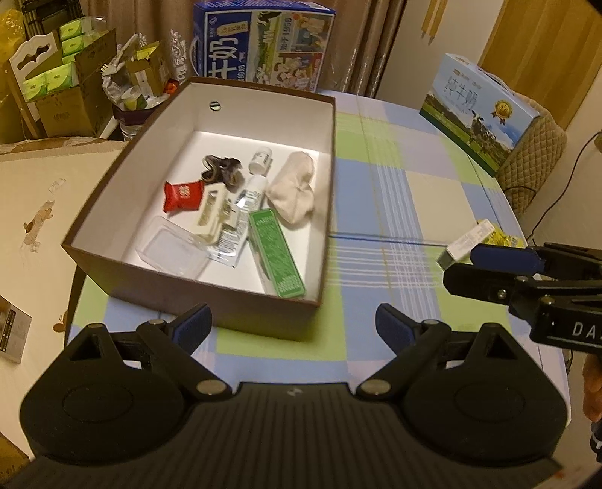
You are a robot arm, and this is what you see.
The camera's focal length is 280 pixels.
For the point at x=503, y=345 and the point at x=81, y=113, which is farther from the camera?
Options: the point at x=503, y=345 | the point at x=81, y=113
the point at x=81, y=113

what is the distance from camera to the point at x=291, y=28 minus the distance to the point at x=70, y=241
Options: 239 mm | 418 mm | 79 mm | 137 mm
239 mm

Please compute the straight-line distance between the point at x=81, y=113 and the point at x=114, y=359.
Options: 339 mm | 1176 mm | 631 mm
1176 mm

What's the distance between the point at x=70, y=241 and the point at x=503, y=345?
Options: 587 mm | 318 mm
318 mm

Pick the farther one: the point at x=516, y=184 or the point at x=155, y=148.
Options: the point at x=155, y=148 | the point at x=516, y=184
the point at x=516, y=184

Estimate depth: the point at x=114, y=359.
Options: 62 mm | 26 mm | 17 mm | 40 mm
62 mm

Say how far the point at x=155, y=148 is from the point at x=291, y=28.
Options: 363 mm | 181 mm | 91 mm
363 mm

